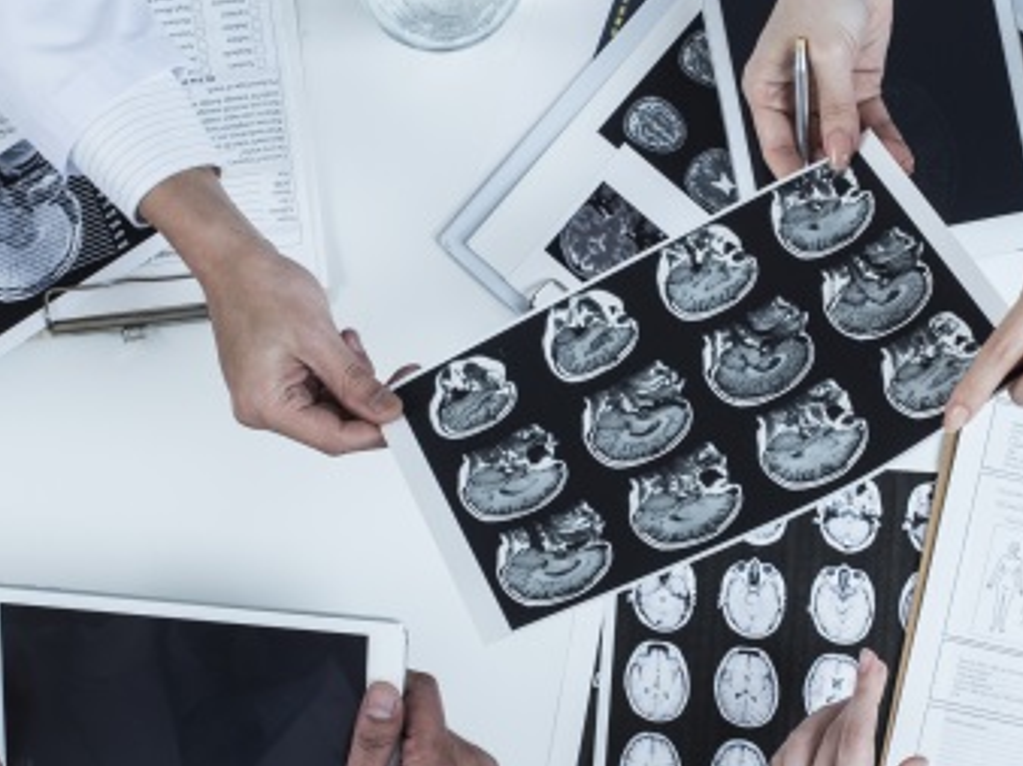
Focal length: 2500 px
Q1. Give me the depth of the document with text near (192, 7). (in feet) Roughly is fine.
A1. 4ft

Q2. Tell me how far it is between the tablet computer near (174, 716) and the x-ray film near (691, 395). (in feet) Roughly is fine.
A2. 1ft

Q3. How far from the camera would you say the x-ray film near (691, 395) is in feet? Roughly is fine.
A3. 4ft

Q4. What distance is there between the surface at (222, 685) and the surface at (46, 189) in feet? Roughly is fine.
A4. 1ft

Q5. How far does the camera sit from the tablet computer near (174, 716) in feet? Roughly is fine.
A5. 4ft

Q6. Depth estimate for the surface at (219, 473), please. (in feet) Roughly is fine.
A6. 4ft

